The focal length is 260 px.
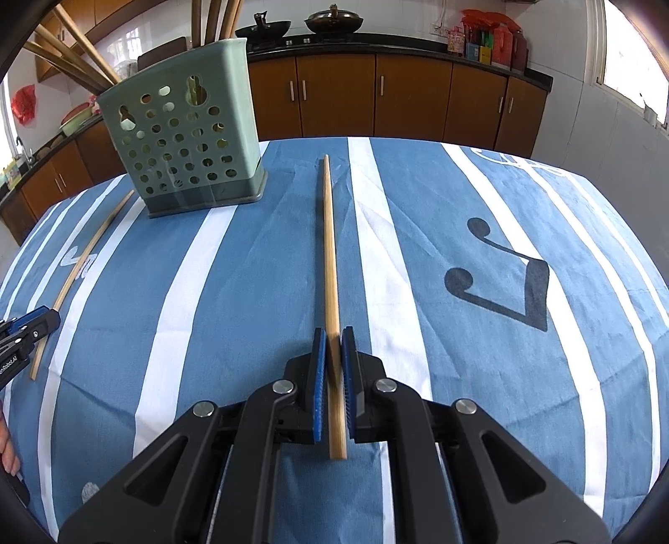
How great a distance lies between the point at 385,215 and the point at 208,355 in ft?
0.534

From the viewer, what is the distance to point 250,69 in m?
0.915

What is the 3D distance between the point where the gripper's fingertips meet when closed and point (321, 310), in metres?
0.024

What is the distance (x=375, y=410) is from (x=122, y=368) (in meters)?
0.159

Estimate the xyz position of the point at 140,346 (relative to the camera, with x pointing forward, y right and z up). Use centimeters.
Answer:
(12.8, -12.6, -4.8)

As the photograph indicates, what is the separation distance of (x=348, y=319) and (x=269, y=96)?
131.7 cm

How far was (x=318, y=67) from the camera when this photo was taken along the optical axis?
0.951 m

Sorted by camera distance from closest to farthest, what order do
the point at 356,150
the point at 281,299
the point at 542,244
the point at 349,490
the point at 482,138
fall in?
the point at 349,490 → the point at 281,299 → the point at 542,244 → the point at 356,150 → the point at 482,138

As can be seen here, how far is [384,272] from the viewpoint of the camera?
0.164m

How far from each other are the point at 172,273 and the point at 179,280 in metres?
0.011

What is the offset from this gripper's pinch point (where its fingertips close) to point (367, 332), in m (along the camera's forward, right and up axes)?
(0.007, 0.017, 0.004)

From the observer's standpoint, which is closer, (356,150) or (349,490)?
(349,490)

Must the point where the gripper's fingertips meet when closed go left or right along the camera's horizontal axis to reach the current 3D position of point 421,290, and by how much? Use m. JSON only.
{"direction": "right", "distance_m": 0.053}

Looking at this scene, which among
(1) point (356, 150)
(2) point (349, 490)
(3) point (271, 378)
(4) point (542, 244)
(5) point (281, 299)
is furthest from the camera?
(1) point (356, 150)

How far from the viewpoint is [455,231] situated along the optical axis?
19.0 cm

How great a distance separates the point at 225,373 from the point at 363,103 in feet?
4.483

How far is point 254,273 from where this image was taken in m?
0.166

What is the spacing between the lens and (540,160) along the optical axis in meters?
1.220

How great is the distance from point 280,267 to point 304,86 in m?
1.252

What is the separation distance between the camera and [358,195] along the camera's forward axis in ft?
0.726

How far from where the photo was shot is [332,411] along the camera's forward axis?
0.106 metres

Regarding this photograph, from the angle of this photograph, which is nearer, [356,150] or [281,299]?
[281,299]

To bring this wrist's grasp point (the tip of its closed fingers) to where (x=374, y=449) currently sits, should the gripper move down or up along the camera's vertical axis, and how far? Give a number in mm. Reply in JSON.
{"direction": "down", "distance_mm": 45}

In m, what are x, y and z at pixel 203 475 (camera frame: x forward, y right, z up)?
(0.045, -0.034, -0.053)

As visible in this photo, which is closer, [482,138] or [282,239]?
[282,239]

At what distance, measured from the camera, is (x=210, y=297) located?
15.3cm

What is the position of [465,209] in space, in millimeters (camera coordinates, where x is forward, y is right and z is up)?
(211, 120, 58)
